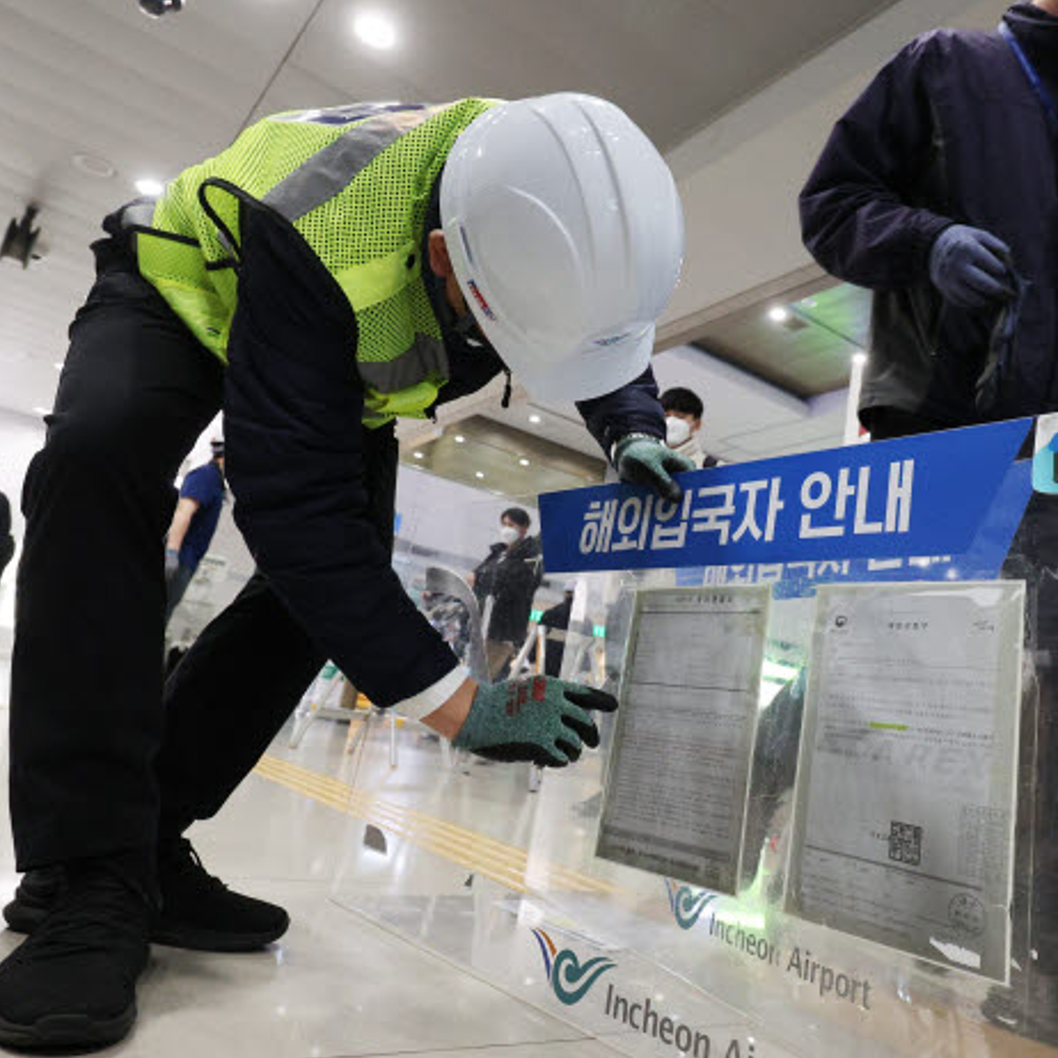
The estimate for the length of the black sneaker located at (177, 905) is 29.2 cm.
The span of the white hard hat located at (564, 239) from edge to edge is 22.4 cm.
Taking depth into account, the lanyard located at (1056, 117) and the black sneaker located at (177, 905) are 136.6 cm apart.
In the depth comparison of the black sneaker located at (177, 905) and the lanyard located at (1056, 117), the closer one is the black sneaker.
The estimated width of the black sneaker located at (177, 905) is 10.9 cm.
